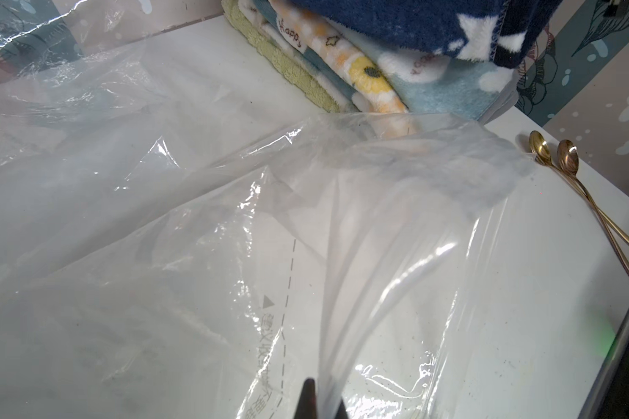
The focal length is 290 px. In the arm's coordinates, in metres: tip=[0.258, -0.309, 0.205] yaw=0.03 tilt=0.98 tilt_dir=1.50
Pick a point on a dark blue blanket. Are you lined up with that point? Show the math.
Dark blue blanket: at (463, 18)
Spot straight below the gripper: (285, 393)
Offset right in the image ≈ 0.120 m
Offset up in the image ≈ 0.246 m
Image right, in the arm's axes = (cos(yaw), sin(yaw)) = (cos(0.03), sin(0.03)) = (1.000, 0.030)
Image up, in the arm's axes = (-sin(yaw), cos(yaw)) = (-0.030, 1.000)
Move = offset right · image right + offset up · image up = 0.120 · (1.000, 0.030) + 0.246 · (-0.030, 1.000) = (0.113, 0.250) m
Target = tip + move = (0.258, -0.309) + (0.113, 0.250) = (0.371, -0.059) m
Distance to move = √(0.113² + 0.250²) = 0.274 m
Lined up (within 0.02 m)? 0.274 ≥ 0.02, so no
